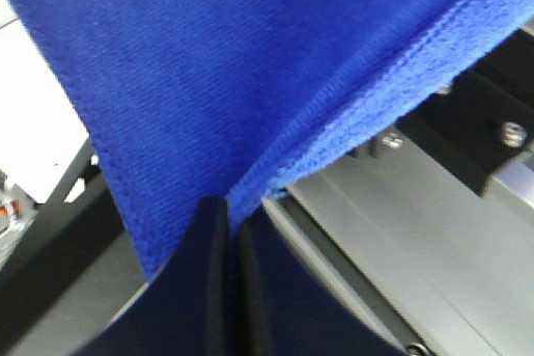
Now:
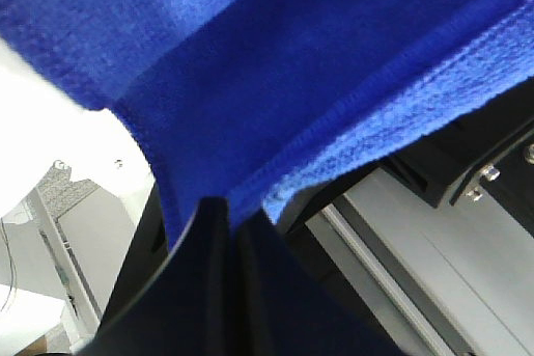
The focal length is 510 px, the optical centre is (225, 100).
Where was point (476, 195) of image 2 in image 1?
[394, 142]
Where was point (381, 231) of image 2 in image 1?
[317, 216]
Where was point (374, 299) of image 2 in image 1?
hidden
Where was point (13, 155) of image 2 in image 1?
out of view
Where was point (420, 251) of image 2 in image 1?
[355, 231]
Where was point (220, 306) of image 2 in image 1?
on the gripper
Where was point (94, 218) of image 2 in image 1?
hidden
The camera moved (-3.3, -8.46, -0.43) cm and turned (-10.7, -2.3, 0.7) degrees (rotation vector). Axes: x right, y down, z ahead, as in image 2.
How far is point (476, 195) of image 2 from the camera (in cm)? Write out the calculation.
In image 1: (394, 142)
Lens distortion: small
Corrected for the turn = (394, 142) rotated by (10.7, 2.3, -0.7) degrees = (417, 44)
Disparity in y = 44 - 195 = -151 px
Pixels from centre = 44 - 100 = -56 px
Depth = (focal length * move down - pixels from centre * move ahead) / disparity = (510 * (-8.46) - (-56) * (-0.43)) / (-151) = (-4314.6 - 24.08) / (-151) = -4338.68 / (-151) = 28.7 cm
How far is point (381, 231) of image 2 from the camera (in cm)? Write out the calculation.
In image 1: (317, 216)
Lens distortion: small
Corrected for the turn = (317, 216) rotated by (10.7, 2.3, -0.7) degrees = (337, 118)
Disparity in y = 118 - 231 = -113 px
Pixels from centre = 118 - 100 = 18 px
Depth = (focal length * move down - pixels from centre * move ahead) / disparity = (510 * (-8.46) - 18 * (-0.43)) / (-113) = (-4314.6 - (-7.74)) / (-113) = -4306.86 / (-113) = 38.1 cm
